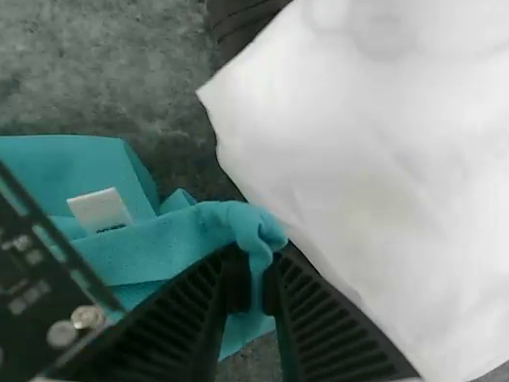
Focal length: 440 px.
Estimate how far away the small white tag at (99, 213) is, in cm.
13.5
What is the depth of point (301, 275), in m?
0.119
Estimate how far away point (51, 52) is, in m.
0.194
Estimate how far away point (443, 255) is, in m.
0.166
